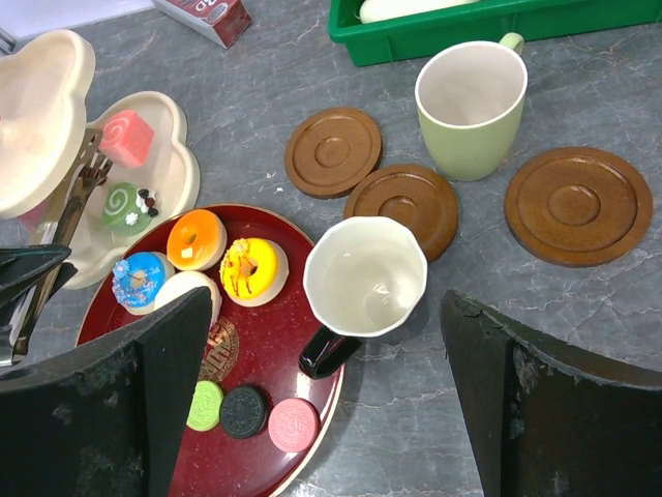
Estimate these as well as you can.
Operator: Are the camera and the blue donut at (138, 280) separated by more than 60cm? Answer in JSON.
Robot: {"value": false}
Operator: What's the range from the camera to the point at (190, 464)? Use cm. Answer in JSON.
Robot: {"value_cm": 37}
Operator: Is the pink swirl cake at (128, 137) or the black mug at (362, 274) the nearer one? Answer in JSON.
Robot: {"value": "black mug"}
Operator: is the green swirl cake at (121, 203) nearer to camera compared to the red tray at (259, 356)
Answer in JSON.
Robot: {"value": false}
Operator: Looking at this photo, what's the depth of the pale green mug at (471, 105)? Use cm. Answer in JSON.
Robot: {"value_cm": 37}
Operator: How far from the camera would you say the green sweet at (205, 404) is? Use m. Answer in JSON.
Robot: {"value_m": 0.38}
